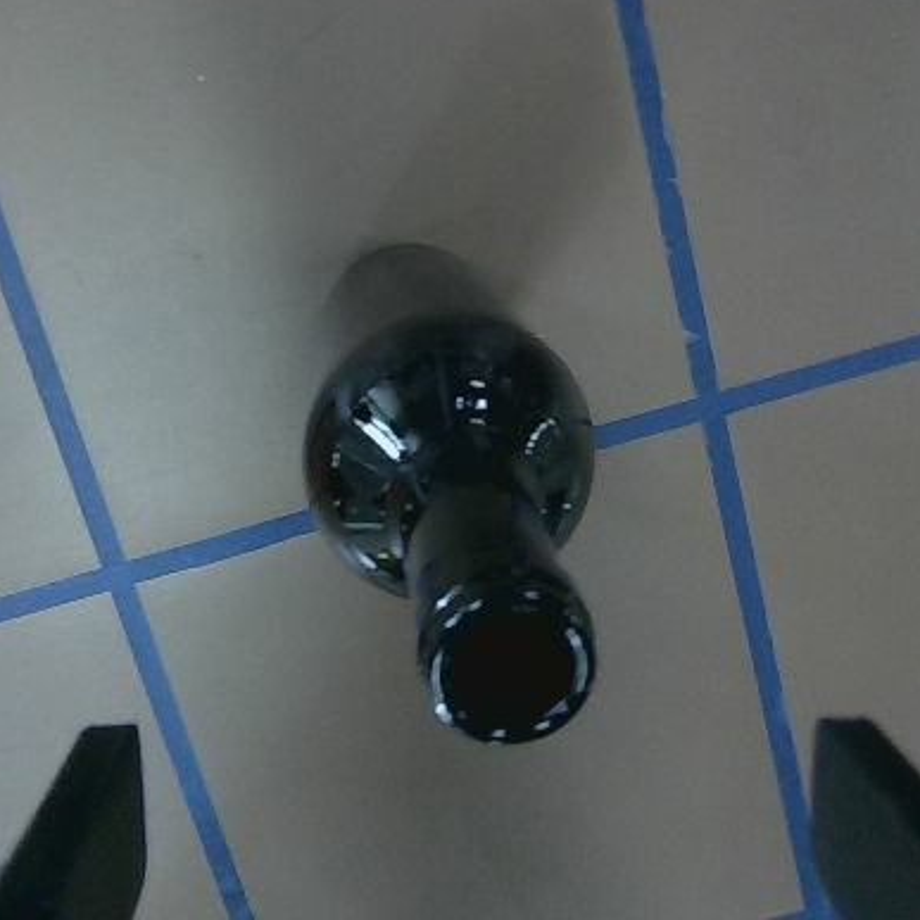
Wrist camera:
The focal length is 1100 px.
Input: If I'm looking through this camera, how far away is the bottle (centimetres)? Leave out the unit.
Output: 24.5
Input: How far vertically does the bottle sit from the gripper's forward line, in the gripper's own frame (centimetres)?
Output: up 2.8
